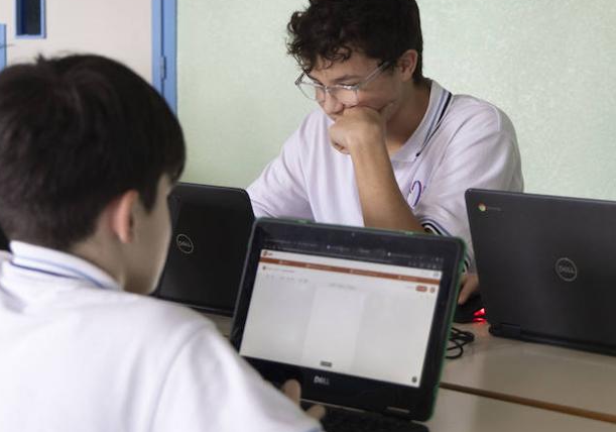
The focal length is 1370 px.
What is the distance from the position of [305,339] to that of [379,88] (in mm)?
897

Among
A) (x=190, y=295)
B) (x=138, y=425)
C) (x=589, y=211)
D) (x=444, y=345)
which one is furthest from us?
(x=190, y=295)

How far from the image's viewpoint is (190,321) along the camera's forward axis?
1.26 m

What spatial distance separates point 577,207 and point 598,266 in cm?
10

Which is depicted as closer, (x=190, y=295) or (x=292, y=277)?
(x=292, y=277)

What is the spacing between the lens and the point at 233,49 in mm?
4890

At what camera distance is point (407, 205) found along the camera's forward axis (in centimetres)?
259

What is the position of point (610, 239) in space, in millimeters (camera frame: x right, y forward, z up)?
(443, 2045, -34)

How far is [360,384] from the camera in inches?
70.2

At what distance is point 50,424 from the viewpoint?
1.24 meters

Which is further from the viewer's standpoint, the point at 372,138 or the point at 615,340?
the point at 372,138

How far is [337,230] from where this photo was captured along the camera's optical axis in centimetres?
184

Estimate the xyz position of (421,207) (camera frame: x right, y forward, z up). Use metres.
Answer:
(0.22, 2.63, 0.02)

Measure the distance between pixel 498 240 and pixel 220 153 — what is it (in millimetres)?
2869

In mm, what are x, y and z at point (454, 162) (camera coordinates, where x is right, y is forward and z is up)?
(279, 2644, 104)

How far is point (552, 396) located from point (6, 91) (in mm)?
950

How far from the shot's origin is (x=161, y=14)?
5.06 m

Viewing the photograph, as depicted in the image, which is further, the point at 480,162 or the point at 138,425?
the point at 480,162

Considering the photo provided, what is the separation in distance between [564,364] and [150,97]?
999 mm

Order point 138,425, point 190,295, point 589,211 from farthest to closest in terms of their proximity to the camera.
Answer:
point 190,295 > point 589,211 > point 138,425

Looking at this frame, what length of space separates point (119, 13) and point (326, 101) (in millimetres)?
2688

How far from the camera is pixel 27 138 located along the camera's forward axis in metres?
1.30

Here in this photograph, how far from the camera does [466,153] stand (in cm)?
264
